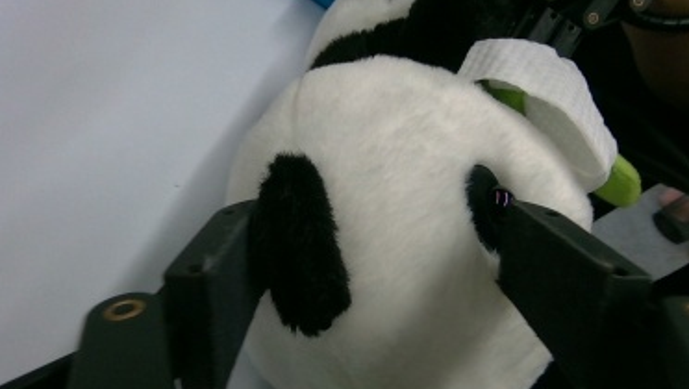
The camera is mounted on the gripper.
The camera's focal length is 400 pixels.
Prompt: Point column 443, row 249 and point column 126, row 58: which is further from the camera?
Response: point column 126, row 58

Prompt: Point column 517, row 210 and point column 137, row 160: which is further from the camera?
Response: point column 137, row 160

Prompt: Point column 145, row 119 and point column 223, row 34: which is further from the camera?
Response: point column 223, row 34

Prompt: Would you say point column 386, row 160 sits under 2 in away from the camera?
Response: no

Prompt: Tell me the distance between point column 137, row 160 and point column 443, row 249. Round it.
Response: 6 in

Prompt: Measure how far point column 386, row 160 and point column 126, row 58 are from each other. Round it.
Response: 7 in

